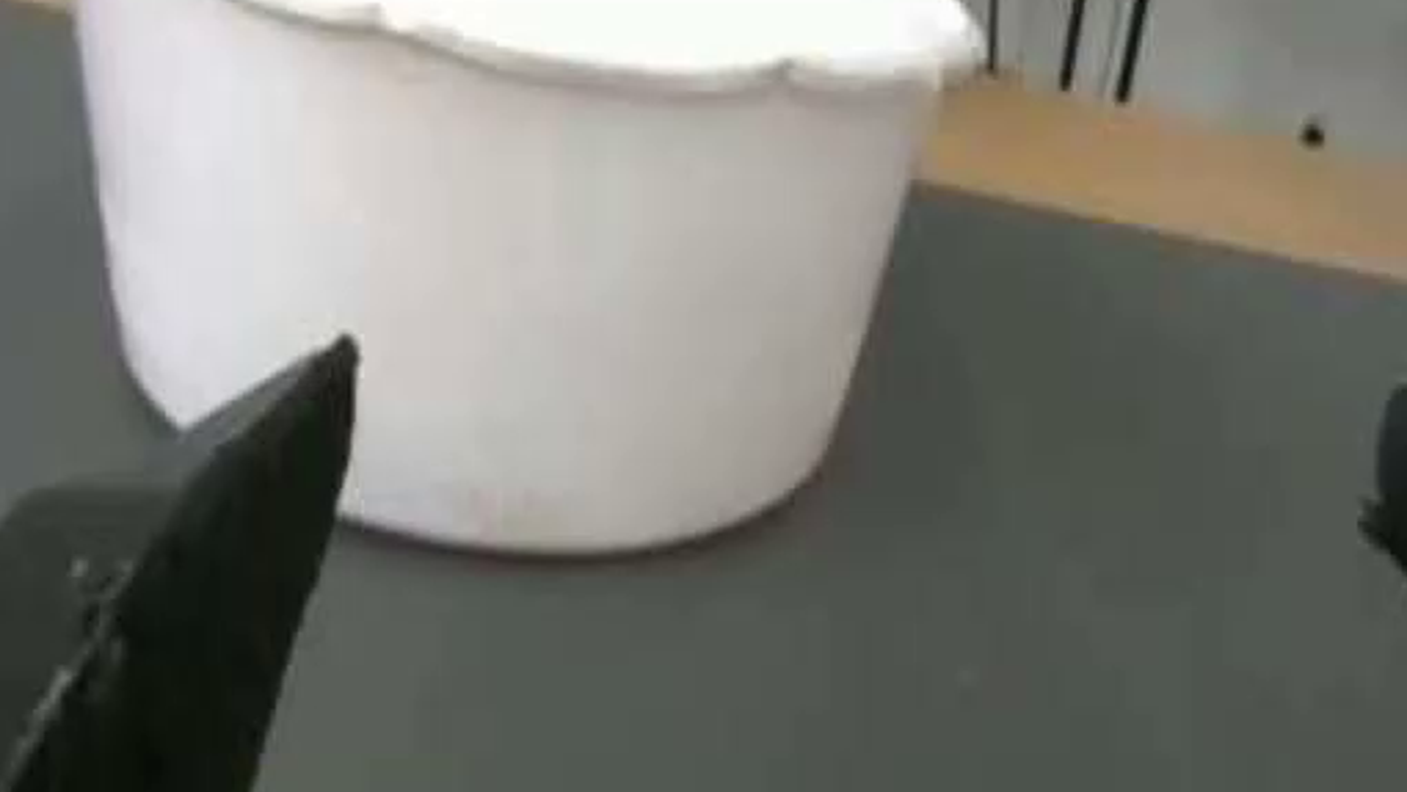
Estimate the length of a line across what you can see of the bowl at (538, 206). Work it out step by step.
True span: about 18.6 cm
Edges: (78, 51), (870, 318)
Span in the image = sqrt((870 - 78)^2 + (318 - 51)^2) = 836 px
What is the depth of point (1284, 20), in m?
3.06
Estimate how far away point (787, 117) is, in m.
0.28
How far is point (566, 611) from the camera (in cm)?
30.5
